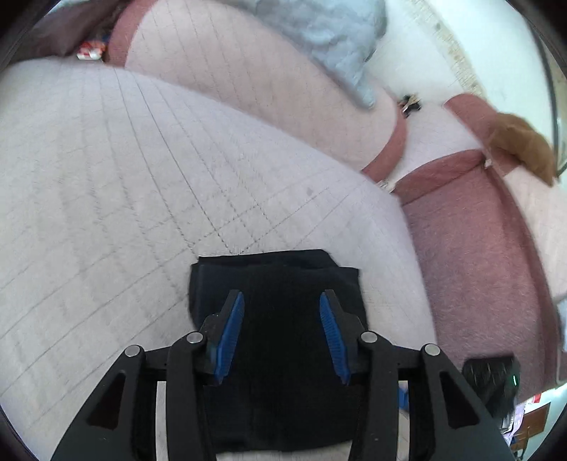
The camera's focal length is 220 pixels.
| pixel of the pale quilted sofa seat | [142, 184] |
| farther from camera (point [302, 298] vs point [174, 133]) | Point [174, 133] |
